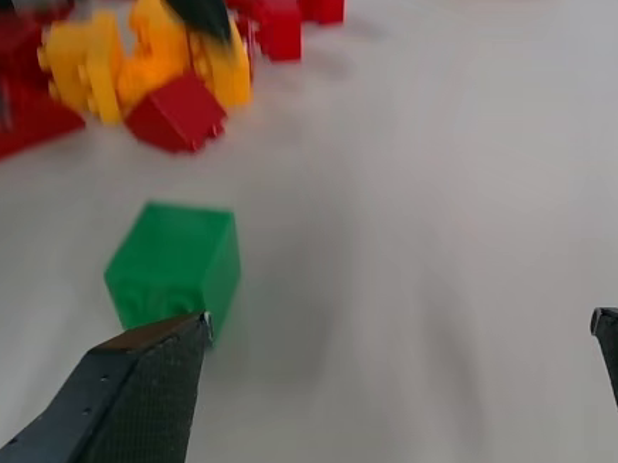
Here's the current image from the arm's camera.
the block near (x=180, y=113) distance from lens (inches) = 10
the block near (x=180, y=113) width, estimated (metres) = 0.04
